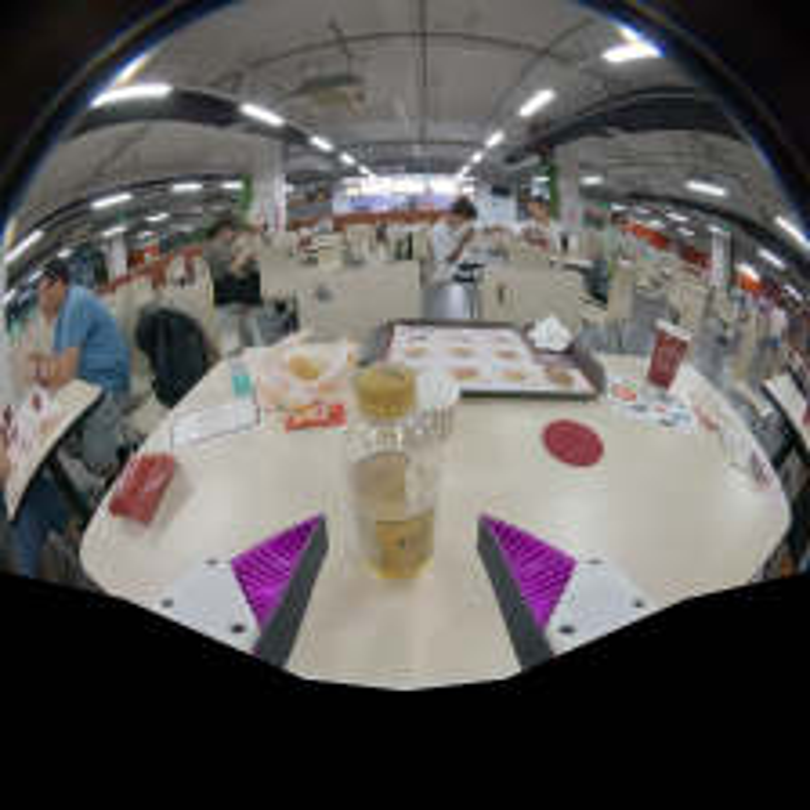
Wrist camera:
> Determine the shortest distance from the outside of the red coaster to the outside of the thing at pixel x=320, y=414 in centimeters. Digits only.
26.7
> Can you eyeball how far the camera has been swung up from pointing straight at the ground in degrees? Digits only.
55
